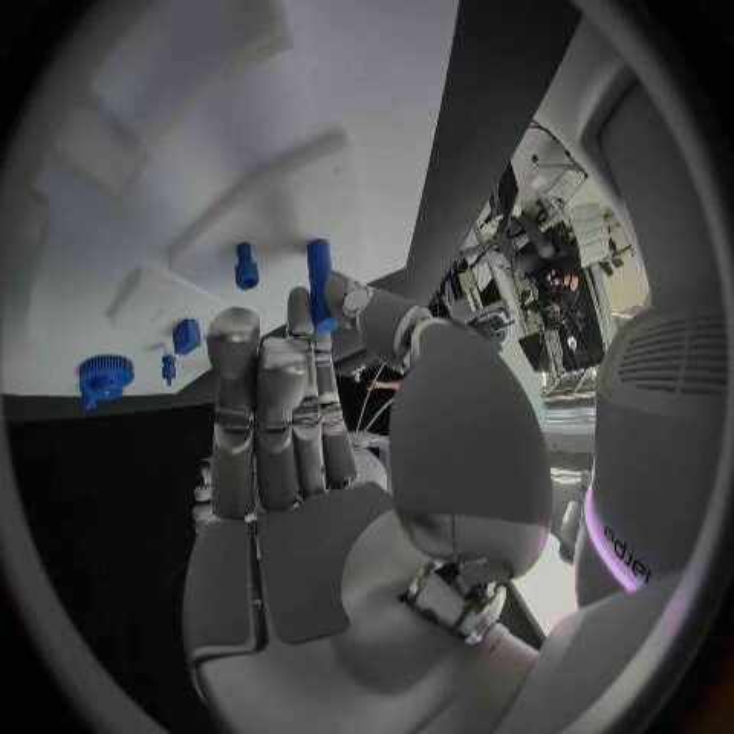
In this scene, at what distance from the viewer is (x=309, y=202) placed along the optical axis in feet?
0.327

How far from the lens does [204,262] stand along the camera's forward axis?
0.097 m

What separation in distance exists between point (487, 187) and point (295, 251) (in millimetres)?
170

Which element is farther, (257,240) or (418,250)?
(418,250)

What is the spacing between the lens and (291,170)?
7.8cm

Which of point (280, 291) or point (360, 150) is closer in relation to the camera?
point (360, 150)

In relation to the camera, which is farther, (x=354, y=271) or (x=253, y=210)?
(x=354, y=271)

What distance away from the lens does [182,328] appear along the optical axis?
12.7 centimetres

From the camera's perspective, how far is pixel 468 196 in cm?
14.5

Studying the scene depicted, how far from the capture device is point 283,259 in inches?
5.27

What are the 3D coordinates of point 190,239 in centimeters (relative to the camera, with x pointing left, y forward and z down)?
(9.2, 8.0, -5.5)

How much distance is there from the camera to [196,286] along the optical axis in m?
0.110

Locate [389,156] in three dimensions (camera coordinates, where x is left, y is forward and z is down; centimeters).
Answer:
(-1.6, 9.3, -9.4)

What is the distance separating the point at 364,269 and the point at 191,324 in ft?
0.543

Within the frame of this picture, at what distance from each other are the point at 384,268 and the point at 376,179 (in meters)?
0.114

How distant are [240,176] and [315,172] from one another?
3.6 cm

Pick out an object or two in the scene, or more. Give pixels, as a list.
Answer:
- blue pin (320,280)

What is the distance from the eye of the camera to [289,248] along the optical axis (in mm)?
126
